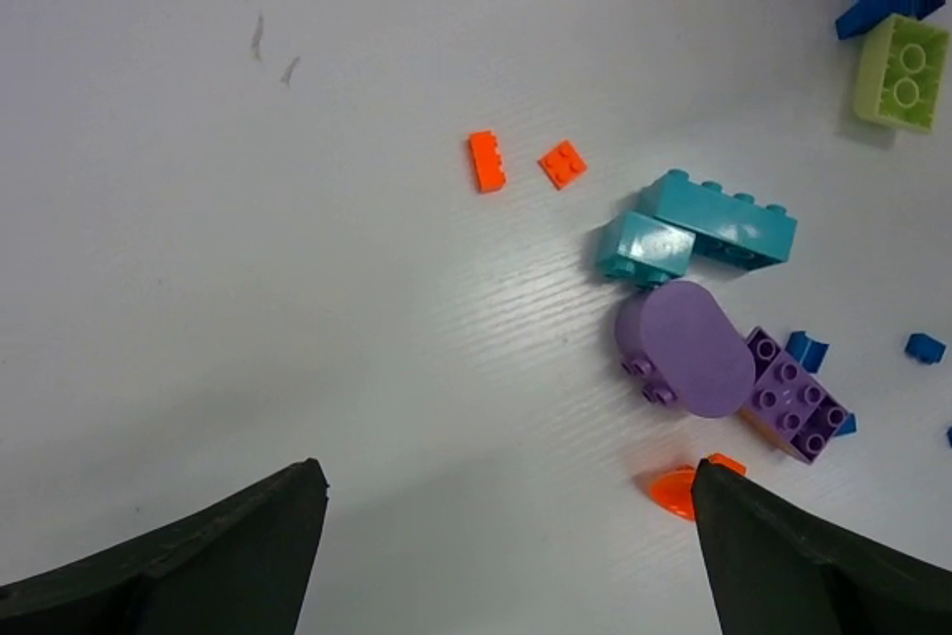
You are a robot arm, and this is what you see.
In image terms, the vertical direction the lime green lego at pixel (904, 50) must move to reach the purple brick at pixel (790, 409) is down.
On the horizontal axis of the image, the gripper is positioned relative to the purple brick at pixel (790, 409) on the left.
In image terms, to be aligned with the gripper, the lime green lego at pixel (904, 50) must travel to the left.
